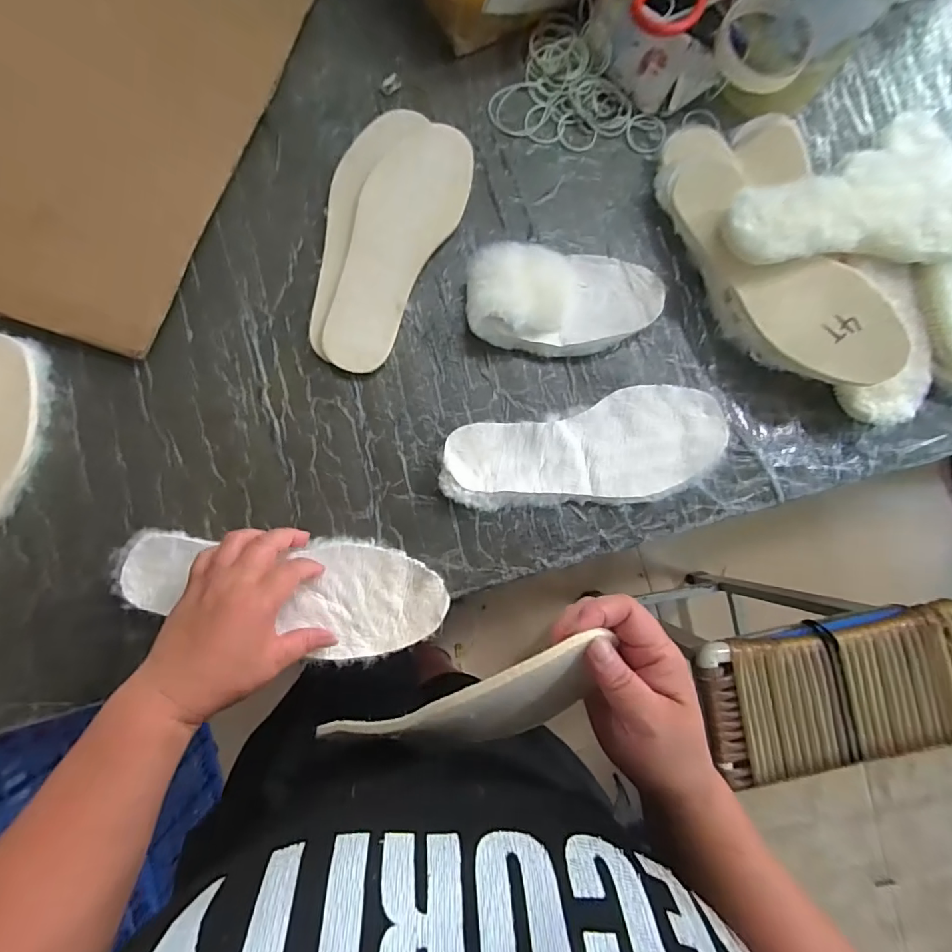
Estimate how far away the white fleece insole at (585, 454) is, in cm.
45.9
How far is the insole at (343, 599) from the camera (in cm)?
42.7
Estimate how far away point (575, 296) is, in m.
0.445
